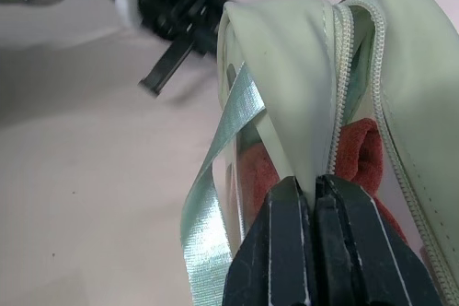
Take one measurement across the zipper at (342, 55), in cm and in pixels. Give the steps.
Actual span: about 4.6 cm
Edges: (339, 144), (344, 4)
Span in the image = sqrt((344 - 339)^2 + (144 - 4)^2) = 140 px
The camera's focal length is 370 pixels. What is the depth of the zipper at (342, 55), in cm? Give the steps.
Depth = focal length * actual span / span in the image = 370 * 4.6 / 140 = 12.2 cm
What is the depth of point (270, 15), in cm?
11.9
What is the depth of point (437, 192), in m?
0.102
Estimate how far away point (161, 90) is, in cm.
27.7
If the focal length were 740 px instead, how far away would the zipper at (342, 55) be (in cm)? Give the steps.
Depth = focal length * actual span / span in the image = 740 * 4.6 / 140 = 24.3 cm
